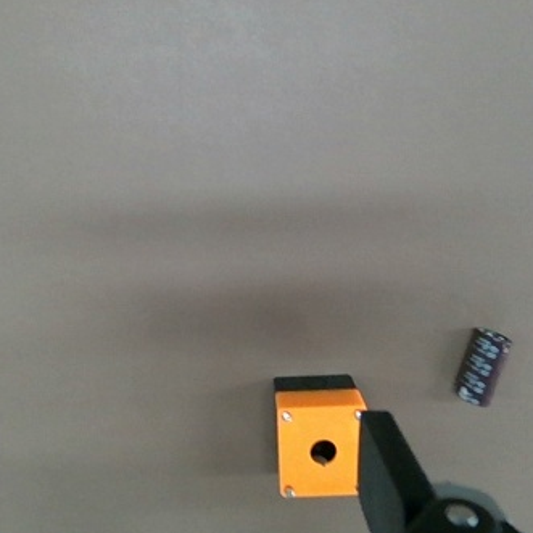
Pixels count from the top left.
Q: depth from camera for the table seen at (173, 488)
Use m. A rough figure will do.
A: 0.58
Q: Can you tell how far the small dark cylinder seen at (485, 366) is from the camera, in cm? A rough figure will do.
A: 53
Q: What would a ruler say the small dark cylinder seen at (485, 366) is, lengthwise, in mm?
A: 67
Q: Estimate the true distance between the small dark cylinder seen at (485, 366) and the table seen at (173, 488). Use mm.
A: 305
